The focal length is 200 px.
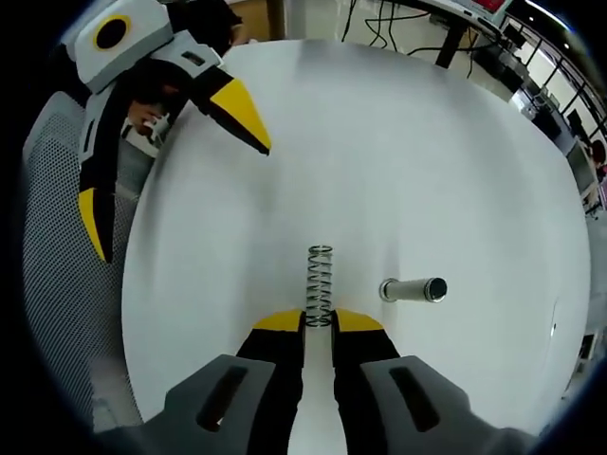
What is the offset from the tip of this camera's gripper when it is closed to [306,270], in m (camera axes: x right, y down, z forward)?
(-0.007, -0.031, 0.003)

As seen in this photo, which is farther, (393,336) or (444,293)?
(393,336)

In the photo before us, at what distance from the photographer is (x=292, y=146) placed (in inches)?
6.32

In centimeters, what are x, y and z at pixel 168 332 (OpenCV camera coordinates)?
(-11.3, 8.6, 11.0)

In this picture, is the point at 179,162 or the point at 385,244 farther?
the point at 179,162

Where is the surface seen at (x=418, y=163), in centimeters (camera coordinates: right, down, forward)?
(9.7, -5.4, 15.7)

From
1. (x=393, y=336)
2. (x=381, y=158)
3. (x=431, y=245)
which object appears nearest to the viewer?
(x=393, y=336)

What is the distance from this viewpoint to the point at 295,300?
12.3cm

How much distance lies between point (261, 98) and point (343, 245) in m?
0.18

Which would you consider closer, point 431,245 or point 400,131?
point 431,245

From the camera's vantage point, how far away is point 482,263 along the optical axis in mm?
128

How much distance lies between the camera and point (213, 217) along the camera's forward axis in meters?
0.14

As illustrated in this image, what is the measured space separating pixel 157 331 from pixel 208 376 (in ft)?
0.40

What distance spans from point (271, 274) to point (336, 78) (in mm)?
229

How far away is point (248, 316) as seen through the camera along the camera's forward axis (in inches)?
4.66

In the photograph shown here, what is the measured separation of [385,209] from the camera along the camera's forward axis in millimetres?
143

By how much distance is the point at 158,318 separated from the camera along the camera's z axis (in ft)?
0.37

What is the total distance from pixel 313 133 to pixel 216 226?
0.369ft

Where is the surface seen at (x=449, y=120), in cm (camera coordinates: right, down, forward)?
(17.1, -12.8, 18.2)

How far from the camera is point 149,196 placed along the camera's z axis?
147 mm

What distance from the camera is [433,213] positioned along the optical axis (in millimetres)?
142

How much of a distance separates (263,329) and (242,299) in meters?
0.04

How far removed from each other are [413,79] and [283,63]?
7.44 inches

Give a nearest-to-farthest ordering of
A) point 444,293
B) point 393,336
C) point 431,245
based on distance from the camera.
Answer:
point 444,293, point 393,336, point 431,245

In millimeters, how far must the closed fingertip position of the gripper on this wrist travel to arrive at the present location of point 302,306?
14

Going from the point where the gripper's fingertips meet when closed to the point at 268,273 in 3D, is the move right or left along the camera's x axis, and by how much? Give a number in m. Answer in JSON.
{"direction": "left", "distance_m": 0.032}

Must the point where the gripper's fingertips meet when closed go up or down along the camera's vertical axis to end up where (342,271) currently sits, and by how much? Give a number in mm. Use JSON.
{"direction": "up", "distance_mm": 30}
